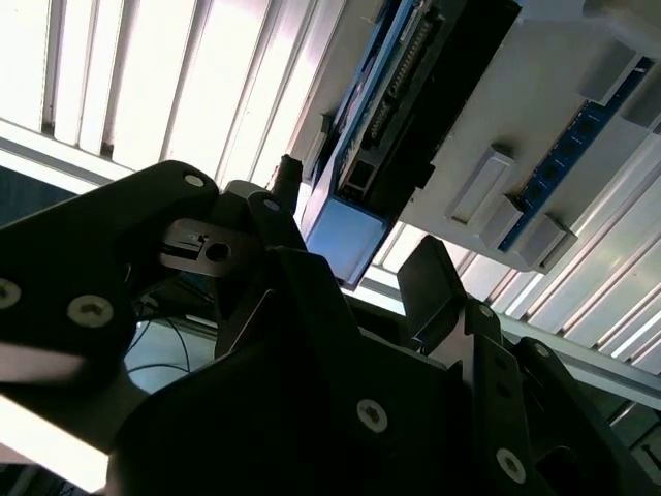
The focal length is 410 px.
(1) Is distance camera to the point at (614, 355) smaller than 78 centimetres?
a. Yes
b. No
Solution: a
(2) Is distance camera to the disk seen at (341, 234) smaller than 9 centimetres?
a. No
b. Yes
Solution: a
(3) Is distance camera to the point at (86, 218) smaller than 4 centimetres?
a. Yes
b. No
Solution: b
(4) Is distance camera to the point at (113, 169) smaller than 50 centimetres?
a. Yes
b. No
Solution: a
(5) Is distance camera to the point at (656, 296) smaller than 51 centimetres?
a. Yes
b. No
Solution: a
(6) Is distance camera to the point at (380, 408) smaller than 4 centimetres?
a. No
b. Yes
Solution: a
